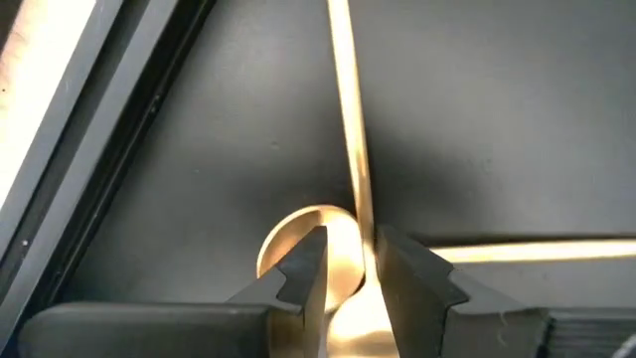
What's the distance from my viewpoint to the surface at [437, 180]? Roughly is fine.
5 in

Tell me the distance from the camera to the surface at [148, 274]. Roughly is fine.
5 in

Need the farther of the surface at [174, 329] and the surface at [242, 116] from the camera.
the surface at [242, 116]

How far away from the viewer does the surface at [155, 167] sit? Roughly is fine.
5 in

Between the surface at [148, 274] and the surface at [242, 116], what's the distance? Roughly is fine.
3 in

Camera distance of the surface at [1, 225]? Roughly is fine.
5 in

Depth reading at the surface at [244, 255]? Roughly is fine.
5 in

